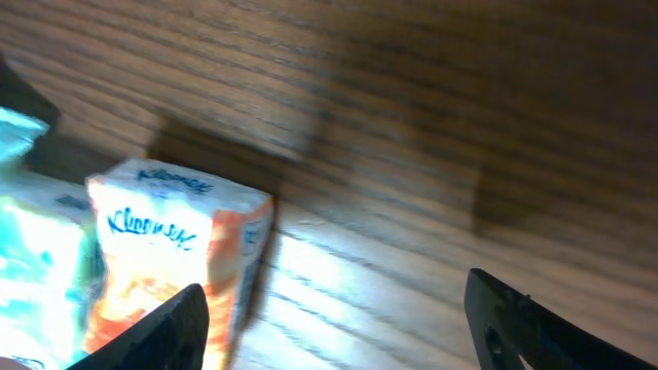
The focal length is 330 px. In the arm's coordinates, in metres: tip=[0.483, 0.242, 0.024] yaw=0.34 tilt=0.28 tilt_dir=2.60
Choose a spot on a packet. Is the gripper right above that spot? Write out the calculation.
Packet: pixel (183, 220)
Where the gripper would land: (340, 262)
Gap right in the picture ≈ -0.041 m
Gap up in the picture ≈ 0.024 m
Picture right, in the arm's axes = (cos(yaw), sin(yaw)) = (cos(0.34), sin(0.34)) = (0.943, 0.333)
Picture up, in the arm's axes = (-sin(yaw), cos(yaw)) = (-0.333, 0.943)
Move = gap right × picture right + gap up × picture up = -0.041 × (0.943, 0.333) + 0.024 × (-0.333, 0.943) = (-0.047, 0.009) m
Target = tip + move = (0.483, 0.242) + (-0.047, 0.009) = (0.436, 0.251) m
Distance to move = √((-0.047)² + 0.009²) = 0.048 m
Lined up (within 0.02 m)? 0.048 ≥ 0.02, so no
